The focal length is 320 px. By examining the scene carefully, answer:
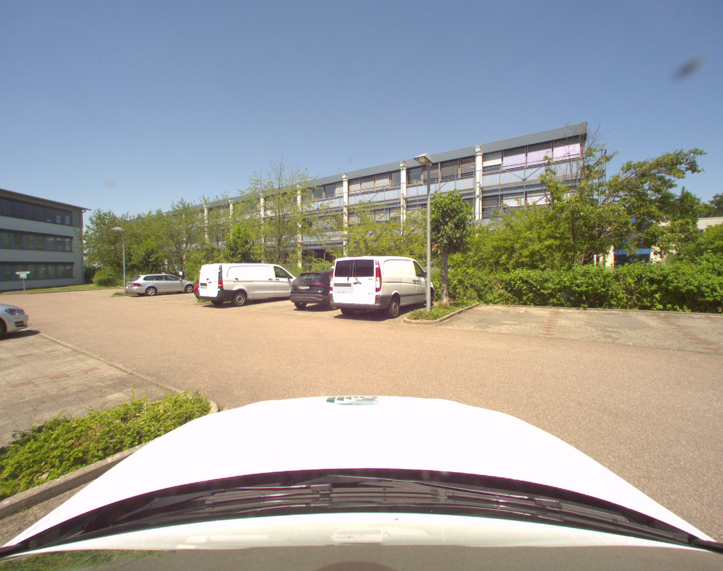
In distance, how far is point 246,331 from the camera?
8118 mm

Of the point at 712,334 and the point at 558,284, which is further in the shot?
the point at 558,284

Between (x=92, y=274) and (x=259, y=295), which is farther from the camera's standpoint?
(x=92, y=274)

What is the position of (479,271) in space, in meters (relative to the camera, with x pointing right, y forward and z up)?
(4.83, 13.26, 0.61)

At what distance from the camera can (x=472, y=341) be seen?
6.65 metres

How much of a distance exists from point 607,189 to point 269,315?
13425mm

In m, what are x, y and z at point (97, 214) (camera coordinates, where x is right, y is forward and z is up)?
(-28.23, 32.22, 7.52)

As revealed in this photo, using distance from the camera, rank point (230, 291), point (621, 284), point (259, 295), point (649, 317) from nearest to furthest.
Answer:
1. point (649, 317)
2. point (621, 284)
3. point (230, 291)
4. point (259, 295)

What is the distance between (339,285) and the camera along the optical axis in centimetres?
970

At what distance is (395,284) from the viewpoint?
977 centimetres

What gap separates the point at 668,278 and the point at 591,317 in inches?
105

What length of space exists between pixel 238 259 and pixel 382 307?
1000 centimetres

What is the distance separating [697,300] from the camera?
31.3 ft

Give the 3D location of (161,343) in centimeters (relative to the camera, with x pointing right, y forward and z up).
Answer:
(-453, 697, -129)

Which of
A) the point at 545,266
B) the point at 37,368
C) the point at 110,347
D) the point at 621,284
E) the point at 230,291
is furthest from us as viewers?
the point at 230,291

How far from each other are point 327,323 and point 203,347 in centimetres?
337

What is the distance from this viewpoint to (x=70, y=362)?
5601 mm

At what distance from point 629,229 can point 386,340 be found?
438 inches

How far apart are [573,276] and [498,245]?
3067mm

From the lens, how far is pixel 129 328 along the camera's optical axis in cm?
896

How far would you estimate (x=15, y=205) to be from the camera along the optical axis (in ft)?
101

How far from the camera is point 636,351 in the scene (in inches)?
224

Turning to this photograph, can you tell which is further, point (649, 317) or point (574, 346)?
point (649, 317)
